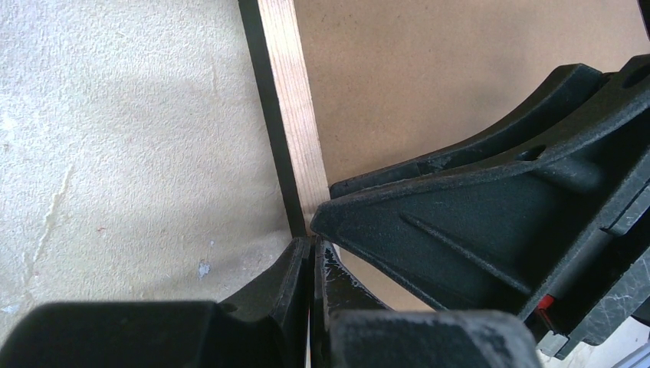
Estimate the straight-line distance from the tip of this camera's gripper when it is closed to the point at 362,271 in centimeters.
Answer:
5.8

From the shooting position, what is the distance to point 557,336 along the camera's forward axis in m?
0.106

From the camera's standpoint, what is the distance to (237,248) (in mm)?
153

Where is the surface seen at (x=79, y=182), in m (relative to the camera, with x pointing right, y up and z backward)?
(-0.091, 0.002, -0.118)

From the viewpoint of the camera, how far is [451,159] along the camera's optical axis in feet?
0.460

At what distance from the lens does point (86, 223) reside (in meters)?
0.122

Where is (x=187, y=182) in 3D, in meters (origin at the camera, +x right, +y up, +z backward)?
(-0.060, 0.002, -0.137)

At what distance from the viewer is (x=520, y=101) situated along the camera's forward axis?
0.755 feet

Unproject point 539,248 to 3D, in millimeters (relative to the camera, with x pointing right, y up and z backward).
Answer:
(70, -20, -108)

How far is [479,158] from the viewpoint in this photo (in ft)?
0.452

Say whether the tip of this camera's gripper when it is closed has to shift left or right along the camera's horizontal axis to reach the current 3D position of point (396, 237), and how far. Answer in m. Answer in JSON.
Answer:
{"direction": "right", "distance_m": 0.033}

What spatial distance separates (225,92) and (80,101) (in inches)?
2.02

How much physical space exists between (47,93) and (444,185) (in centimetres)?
13.8

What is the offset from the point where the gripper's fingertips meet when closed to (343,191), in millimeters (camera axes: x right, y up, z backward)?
(14, 23, -6)

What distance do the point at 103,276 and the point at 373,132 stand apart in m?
0.135

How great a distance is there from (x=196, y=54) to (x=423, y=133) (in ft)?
0.405

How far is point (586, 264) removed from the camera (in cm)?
10.4

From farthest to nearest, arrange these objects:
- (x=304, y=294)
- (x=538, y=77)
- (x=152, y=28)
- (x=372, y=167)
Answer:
(x=538, y=77) → (x=372, y=167) → (x=152, y=28) → (x=304, y=294)

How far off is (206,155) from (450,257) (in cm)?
10.6

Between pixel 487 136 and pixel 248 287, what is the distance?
113 mm

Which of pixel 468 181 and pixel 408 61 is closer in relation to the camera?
pixel 468 181

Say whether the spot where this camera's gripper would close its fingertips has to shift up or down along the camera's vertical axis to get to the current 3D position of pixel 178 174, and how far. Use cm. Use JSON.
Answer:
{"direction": "up", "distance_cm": 3.0}

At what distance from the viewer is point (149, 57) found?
0.404 ft

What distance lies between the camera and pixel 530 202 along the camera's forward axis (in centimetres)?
10.8

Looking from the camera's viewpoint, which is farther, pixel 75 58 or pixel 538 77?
pixel 538 77

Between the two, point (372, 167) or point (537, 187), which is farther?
point (372, 167)

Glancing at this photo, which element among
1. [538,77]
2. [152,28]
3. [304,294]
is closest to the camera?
[304,294]
